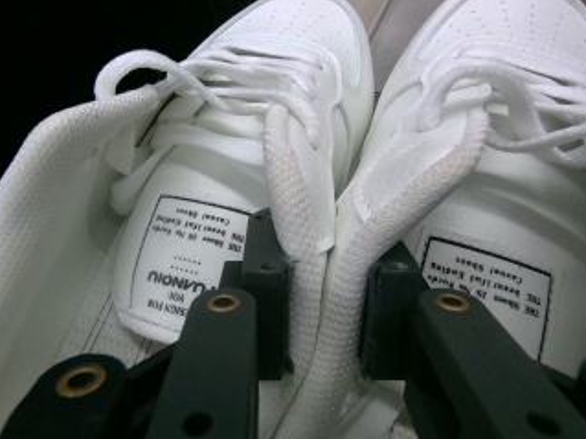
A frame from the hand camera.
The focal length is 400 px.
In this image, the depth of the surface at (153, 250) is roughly 115 mm.
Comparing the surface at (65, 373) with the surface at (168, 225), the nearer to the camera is the surface at (65, 373).
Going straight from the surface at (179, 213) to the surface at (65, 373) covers 68 mm.
